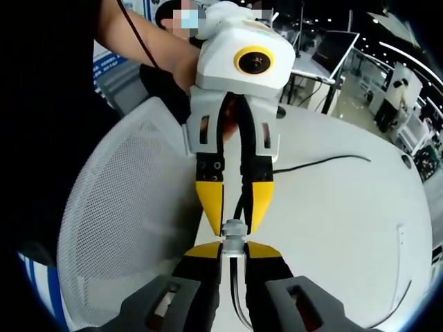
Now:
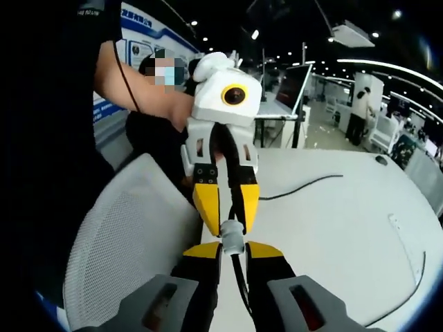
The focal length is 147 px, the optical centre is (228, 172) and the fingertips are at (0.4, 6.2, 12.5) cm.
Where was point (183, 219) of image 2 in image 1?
[190, 175]
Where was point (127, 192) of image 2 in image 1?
[128, 142]
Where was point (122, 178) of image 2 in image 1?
[124, 126]
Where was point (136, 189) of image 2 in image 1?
[140, 138]
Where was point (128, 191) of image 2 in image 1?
[130, 141]
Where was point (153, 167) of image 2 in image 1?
[161, 112]
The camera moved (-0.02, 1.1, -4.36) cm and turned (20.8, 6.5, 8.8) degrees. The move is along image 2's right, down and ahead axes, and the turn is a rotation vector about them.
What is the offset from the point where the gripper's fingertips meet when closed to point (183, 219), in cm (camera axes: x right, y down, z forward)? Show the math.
In image 1: (190, 175)
Lens distortion: too large to triangulate
Estimated depth ≈ 34.1 cm
Right of the camera ≈ -11.2 cm
Down from the camera ≈ 11.9 cm
Offset = (right, down, depth) - fingertips = (-11.2, 11.9, 34.1) - (0.4, 6.2, 12.5) = (-11.6, 5.7, 21.6) cm
Between the fingers? no
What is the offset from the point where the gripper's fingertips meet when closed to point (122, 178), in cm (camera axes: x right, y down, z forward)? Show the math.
In image 1: (124, 126)
Lens distortion: significant, but it mostly cancels in the depth
Without the rotation = (124, 126) rotated by (-20.8, -6.5, -8.8) degrees = (98, 198)
Disparity in x = 98 - 122 = -24 px
Pixels from centre = 98 - 228 = -130 px
Depth = (focal length * move right - pixels from centre * move ahead) / disparity = (147 * (-0.02) - (-130) * (-4.36)) / (-24) = (-2.94 - 566.8) / (-24) = -569.74 / (-24) = 23.7 cm
Right of the camera ≈ -20.9 cm
Down from the camera ≈ 1.2 cm
Offset = (right, down, depth) - fingertips = (-20.9, 1.2, 23.7) - (0.4, 6.2, 12.5) = (-21.3, -5.0, 11.2) cm
Between the fingers? no
